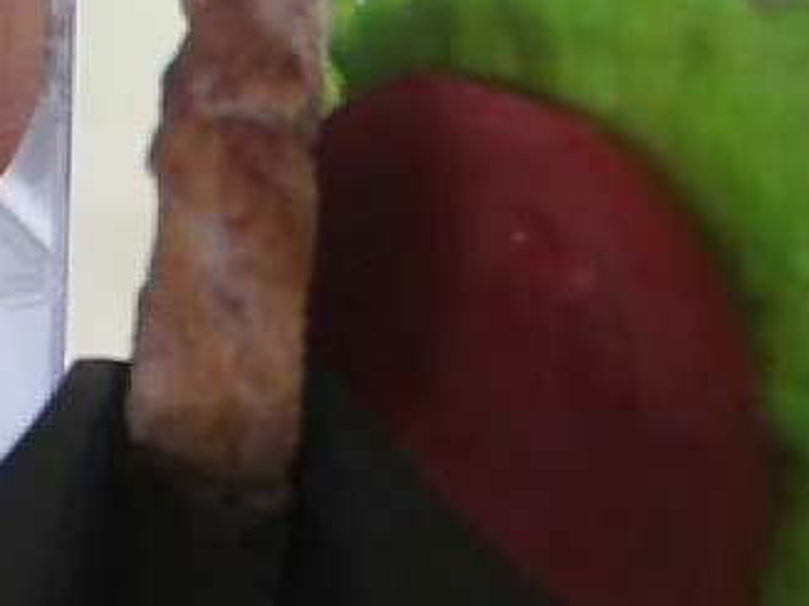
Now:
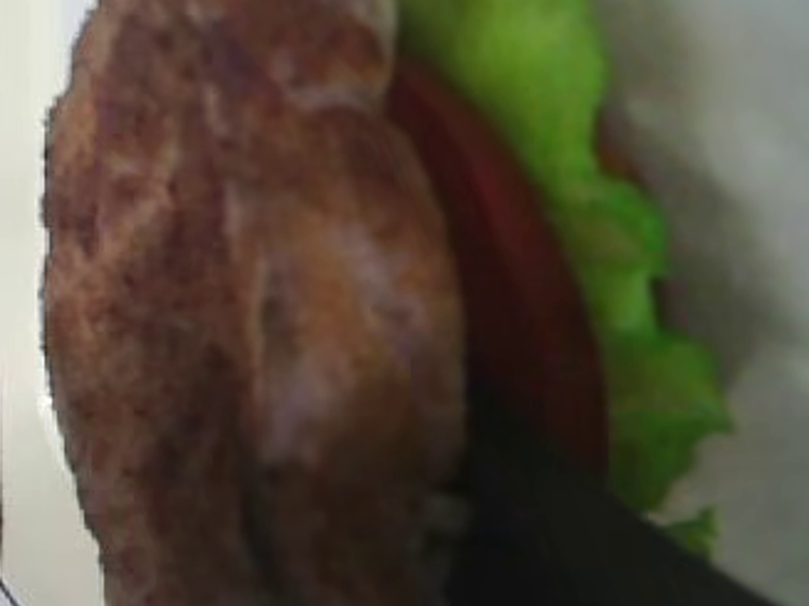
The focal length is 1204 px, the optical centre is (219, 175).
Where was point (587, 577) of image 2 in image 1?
on the gripper
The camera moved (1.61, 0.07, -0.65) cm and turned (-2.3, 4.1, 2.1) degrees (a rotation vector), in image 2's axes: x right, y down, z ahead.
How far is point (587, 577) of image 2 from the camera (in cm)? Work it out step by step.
Same point in image 1: it moves with the camera, so can't triangulate
Estimated depth ≈ 7.9 cm
